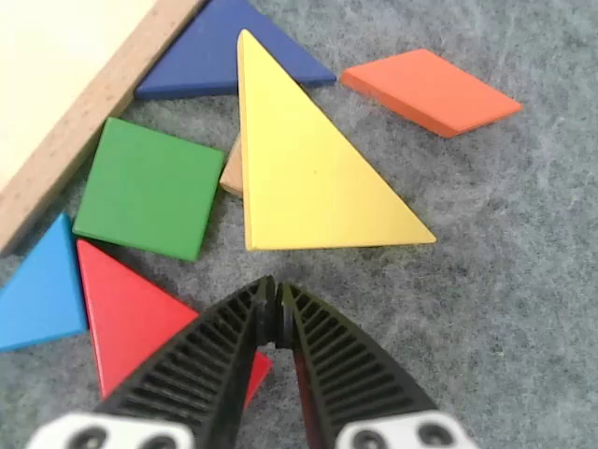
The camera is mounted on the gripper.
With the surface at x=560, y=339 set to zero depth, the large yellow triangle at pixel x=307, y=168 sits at -35 mm.
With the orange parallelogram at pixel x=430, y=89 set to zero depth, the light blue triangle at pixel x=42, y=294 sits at -39 mm.
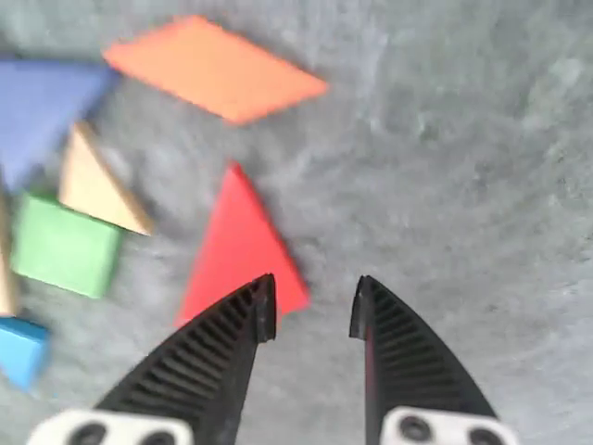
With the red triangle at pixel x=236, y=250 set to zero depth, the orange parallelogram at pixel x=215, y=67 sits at -32 mm.
